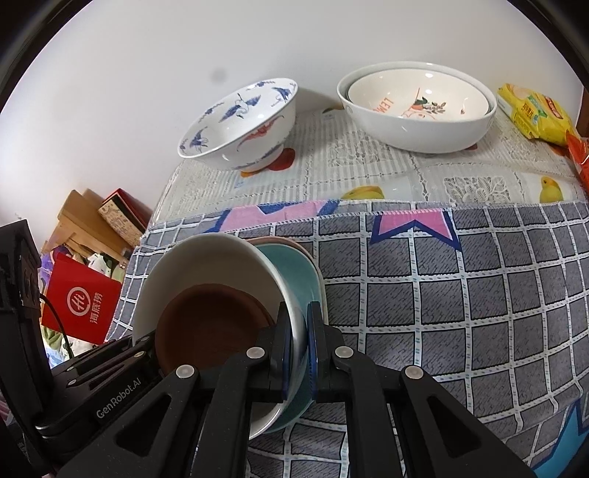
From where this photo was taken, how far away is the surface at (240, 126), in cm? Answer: about 32.3 centimeters
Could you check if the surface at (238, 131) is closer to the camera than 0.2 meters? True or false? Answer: false
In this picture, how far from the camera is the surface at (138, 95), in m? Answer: about 0.282 meters
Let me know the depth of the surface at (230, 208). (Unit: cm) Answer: about 26.8 centimeters
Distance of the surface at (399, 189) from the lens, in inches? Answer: about 7.7 inches
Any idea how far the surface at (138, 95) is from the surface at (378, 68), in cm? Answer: about 43.7 centimeters
